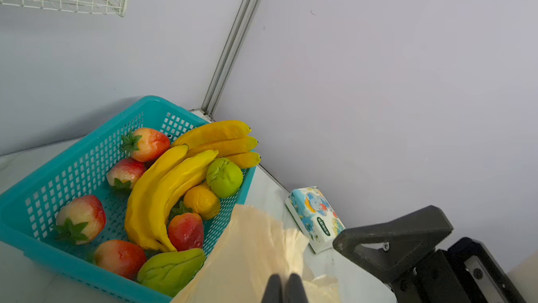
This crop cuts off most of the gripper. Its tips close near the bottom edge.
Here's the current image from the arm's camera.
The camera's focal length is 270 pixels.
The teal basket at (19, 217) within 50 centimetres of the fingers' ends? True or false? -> true
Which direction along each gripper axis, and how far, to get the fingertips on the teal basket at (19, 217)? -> left by 31.0 centimetres, down by 13.1 centimetres, forward by 18.5 centimetres
